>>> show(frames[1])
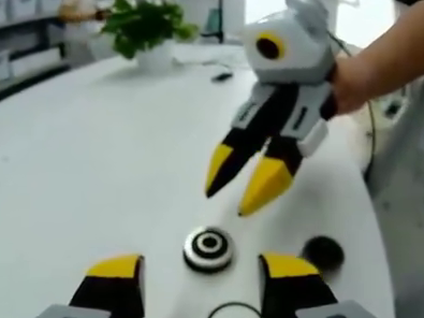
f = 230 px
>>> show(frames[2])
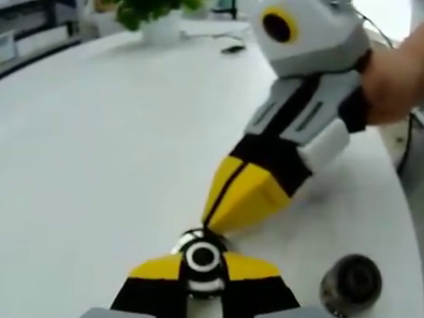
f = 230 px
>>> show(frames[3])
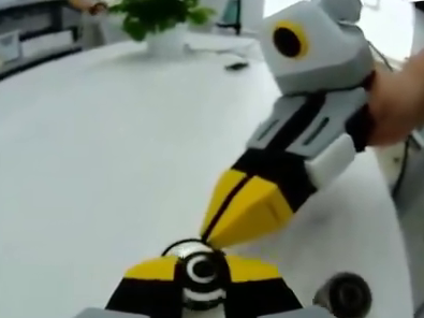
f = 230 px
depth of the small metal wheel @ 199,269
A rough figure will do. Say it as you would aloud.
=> twelve centimetres
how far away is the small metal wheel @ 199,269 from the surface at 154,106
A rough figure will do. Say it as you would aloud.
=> thirty-one centimetres
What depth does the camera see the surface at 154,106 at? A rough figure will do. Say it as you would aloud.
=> thirty-seven centimetres
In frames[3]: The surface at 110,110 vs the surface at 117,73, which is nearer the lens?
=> the surface at 110,110
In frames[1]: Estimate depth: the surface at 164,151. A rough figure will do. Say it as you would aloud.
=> thirty-three centimetres
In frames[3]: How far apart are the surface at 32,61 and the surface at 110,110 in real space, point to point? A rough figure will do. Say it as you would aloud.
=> two hundred twenty-nine centimetres
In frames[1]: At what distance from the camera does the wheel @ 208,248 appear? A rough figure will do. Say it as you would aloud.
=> eighteen centimetres
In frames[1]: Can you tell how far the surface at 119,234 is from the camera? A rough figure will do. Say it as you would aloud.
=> twenty centimetres
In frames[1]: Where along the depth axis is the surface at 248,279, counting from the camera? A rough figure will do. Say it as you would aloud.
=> seventeen centimetres
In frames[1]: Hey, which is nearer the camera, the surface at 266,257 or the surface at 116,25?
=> the surface at 266,257
